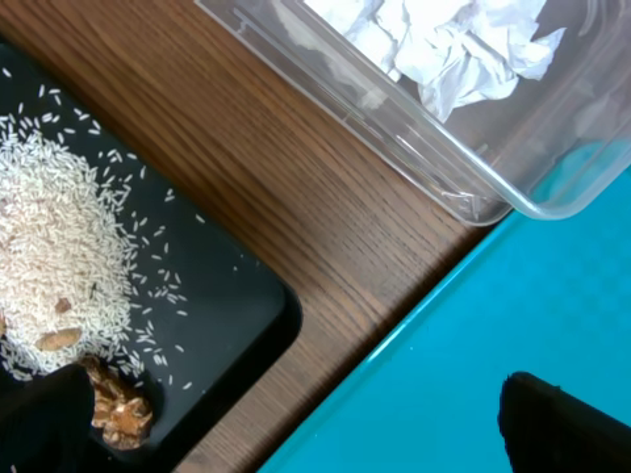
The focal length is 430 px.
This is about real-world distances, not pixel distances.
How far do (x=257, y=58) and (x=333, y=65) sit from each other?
0.166 feet

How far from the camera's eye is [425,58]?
237 millimetres

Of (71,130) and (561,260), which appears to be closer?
(71,130)

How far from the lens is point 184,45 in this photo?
0.871 ft

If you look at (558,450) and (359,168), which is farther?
(359,168)

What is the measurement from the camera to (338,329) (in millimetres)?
291

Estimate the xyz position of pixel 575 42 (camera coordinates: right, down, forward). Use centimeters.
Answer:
(16.0, -12.0, 26.9)

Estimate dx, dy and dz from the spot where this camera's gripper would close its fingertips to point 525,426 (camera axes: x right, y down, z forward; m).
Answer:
(0.047, 0.004, -0.007)

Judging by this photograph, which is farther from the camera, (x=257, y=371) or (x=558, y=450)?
(x=257, y=371)

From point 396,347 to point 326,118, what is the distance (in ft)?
0.522

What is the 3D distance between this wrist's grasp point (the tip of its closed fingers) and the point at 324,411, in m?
0.210

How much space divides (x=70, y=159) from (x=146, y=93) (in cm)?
6.4

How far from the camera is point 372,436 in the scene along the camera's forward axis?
0.973 feet

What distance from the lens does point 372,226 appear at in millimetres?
285

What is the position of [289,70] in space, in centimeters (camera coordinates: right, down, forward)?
(-1.6, -10.5, 26.9)

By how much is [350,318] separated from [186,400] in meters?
0.125

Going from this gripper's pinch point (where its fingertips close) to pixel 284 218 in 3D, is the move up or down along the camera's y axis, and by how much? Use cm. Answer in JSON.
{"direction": "up", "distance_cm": 4.6}

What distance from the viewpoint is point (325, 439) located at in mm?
295

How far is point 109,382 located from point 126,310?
0.048m

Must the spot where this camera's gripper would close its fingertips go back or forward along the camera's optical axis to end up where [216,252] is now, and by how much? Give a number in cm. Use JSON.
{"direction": "forward", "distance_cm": 18.3}

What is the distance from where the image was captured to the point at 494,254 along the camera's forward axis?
290 mm

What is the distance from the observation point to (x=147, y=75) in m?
0.266

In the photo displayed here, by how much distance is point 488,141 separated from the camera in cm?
27.7

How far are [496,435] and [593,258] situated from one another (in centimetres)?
14.0

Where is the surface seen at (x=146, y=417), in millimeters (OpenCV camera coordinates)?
(-109, 116, 269)
